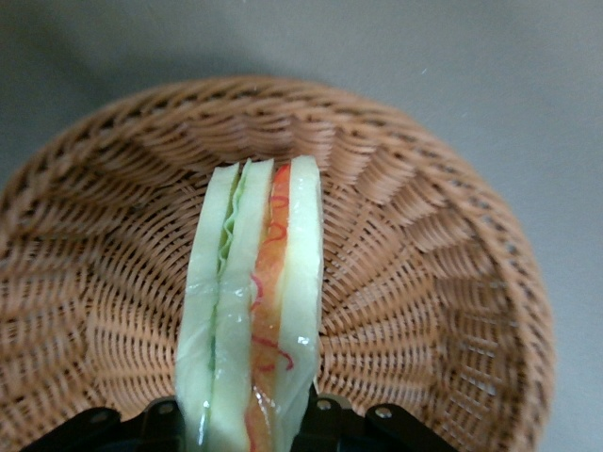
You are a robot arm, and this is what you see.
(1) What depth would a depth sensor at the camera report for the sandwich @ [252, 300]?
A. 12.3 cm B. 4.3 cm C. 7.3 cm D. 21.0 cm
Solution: A
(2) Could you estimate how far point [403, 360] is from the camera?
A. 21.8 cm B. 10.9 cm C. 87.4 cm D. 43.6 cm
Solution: A
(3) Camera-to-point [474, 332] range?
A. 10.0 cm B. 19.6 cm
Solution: B
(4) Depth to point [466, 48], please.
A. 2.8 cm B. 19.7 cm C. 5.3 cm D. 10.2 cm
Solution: B
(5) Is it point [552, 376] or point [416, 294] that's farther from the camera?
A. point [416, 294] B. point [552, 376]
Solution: A
